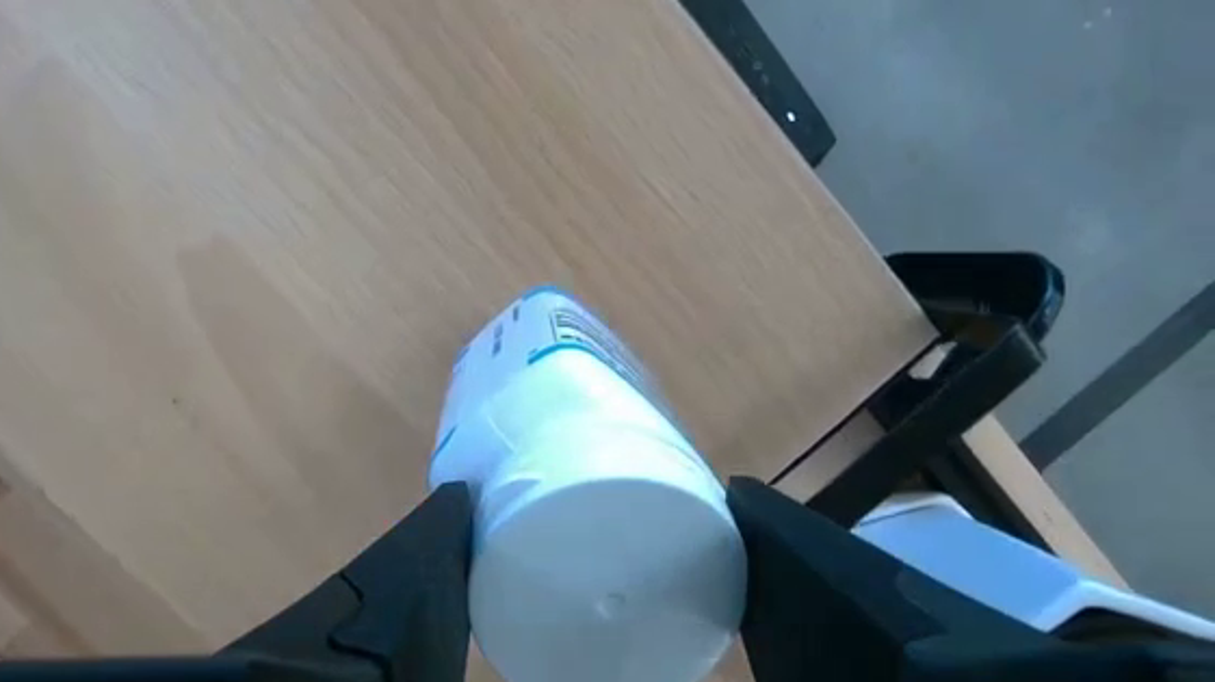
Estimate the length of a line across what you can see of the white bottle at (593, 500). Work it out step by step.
True size ≈ 3.5 cm
Edges: (470, 584), (687, 437)
Size in the image = √((687 - 470)² + (584 - 437)²) = 262 px
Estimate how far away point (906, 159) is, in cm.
115.7
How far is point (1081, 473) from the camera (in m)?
1.274
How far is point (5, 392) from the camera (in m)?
0.167
